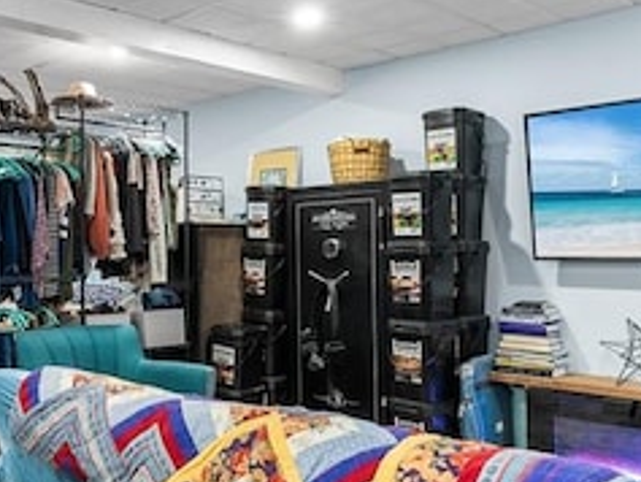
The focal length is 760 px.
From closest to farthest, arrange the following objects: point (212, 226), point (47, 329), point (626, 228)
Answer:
1. point (47, 329)
2. point (626, 228)
3. point (212, 226)

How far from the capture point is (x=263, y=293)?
5327 mm

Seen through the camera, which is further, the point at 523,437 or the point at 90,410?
the point at 523,437

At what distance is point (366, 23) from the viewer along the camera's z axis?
475cm

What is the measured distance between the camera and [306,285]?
5.34m

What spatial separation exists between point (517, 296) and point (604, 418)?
959mm

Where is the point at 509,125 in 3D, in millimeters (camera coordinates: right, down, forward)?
(1115, -696, 5197)

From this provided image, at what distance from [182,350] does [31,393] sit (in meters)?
3.71

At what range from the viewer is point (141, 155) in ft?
15.3

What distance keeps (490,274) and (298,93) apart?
2.07m

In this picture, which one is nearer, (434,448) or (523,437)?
(434,448)

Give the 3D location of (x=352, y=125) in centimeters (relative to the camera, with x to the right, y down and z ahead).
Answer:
(18, -83, 590)

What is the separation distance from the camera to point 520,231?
16.9 feet

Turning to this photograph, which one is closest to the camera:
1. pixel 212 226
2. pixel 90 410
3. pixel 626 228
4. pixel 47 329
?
pixel 90 410

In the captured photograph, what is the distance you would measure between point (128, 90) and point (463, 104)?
2.64 m

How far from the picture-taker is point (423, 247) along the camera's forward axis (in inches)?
186

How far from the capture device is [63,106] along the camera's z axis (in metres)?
4.42

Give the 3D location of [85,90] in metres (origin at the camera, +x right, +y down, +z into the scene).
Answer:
(-1.32, -0.83, 4.10)

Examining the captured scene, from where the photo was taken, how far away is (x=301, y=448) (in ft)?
4.24

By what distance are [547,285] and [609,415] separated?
0.90 m

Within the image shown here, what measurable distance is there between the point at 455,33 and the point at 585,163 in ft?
3.65

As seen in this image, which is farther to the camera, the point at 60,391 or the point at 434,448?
the point at 60,391

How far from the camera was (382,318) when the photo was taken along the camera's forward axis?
496cm
